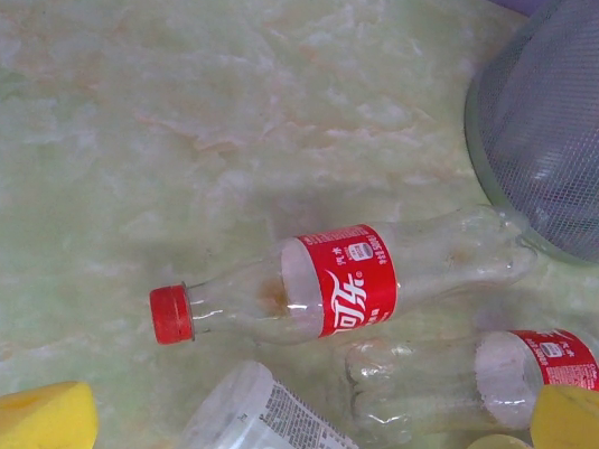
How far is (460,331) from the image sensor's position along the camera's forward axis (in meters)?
0.32

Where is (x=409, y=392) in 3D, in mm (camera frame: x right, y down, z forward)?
(62, 95, 243)

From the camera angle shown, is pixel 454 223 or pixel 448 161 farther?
pixel 448 161

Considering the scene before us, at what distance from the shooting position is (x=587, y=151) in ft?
0.87

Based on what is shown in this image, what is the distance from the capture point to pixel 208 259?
0.908 feet

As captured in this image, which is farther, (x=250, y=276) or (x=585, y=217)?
(x=585, y=217)

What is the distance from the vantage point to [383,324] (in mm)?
298

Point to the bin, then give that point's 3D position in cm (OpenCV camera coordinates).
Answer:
(588, 129), at (17.4, -5.7, 26.2)

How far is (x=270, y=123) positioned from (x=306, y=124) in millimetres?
27

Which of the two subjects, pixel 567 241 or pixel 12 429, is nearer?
pixel 12 429

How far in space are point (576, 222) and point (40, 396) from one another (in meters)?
0.33

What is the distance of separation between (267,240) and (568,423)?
0.23m

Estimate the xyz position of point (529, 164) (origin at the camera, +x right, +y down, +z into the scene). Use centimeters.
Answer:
(16.2, -4.3, 30.8)

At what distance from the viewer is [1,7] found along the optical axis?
283mm

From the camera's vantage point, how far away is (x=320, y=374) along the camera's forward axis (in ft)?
0.91

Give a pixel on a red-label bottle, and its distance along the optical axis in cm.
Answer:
[342, 286], 23.2 cm

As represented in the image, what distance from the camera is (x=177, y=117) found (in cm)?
29.7

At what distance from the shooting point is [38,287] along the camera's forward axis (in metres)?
0.24
